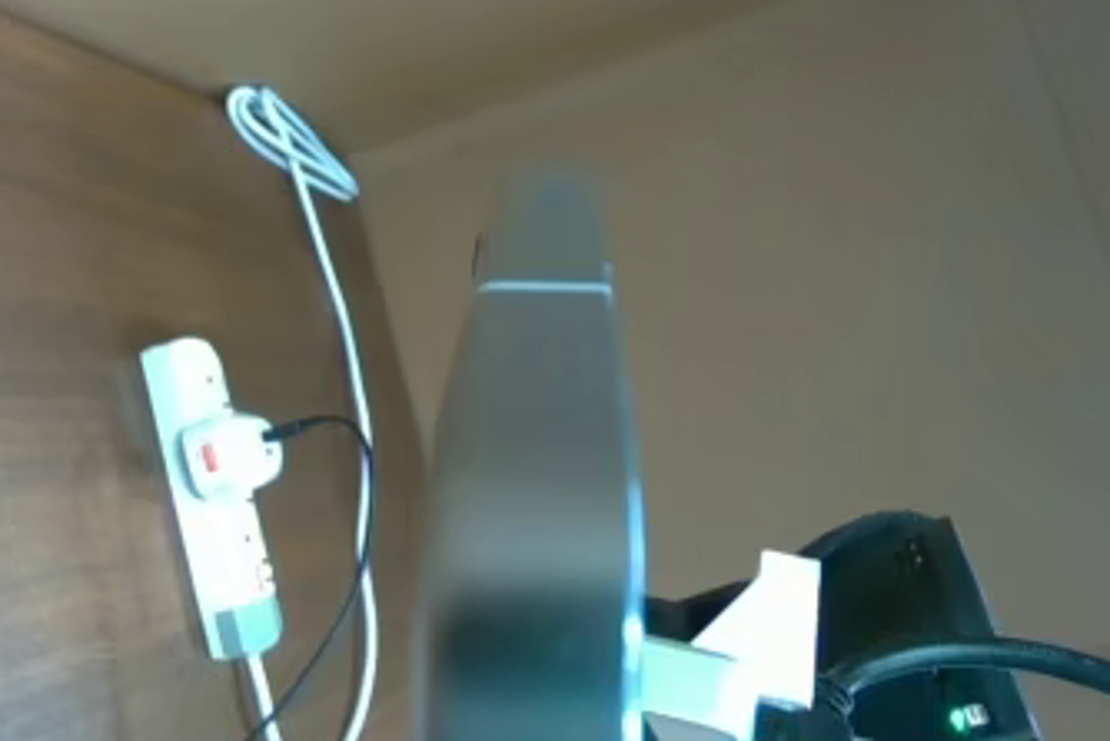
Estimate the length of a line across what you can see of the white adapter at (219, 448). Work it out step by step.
True size ≈ 20.4 cm
Opposite edges: (195, 339), (265, 650)
Size in the image = √((265 - 195)² + (650 - 339)²) = 319 px
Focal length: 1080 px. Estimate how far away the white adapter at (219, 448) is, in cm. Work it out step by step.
Distance from the camera = focal length · true size / size in the image = 1080 · 20.4 / 319 = 69.1 cm
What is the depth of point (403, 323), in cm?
108.1
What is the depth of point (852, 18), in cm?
96.4
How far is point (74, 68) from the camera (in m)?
0.690
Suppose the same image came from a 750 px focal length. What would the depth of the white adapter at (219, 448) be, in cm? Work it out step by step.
Distance from the camera = focal length · true size / size in the image = 750 · 20.4 / 319 = 48.0 cm
